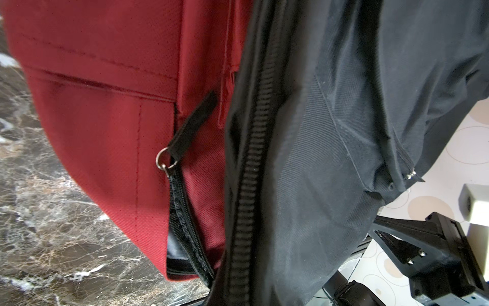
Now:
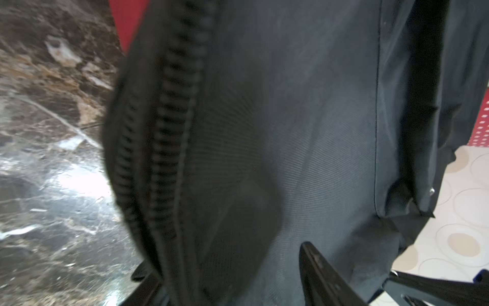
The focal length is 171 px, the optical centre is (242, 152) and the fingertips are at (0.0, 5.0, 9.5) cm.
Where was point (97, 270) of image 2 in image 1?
[148, 278]
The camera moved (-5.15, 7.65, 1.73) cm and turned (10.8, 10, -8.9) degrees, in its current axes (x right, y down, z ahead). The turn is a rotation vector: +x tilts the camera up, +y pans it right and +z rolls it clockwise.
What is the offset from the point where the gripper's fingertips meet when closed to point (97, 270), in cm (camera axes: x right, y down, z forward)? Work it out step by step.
In image 1: (148, 278)
Lens distortion: small, but non-square pixels can throw off triangulation
Depth ≈ 16.1 cm
Right of the camera ≈ -13.7 cm
Down from the camera ≈ 10.4 cm
From the fingertips = (right, down, depth) − fingertips = (-13.7, 10.4, 16.1) − (0.0, 5.0, 9.5) = (-13.7, 5.4, 6.6) cm
Would the fingertips close on that exact spot? no
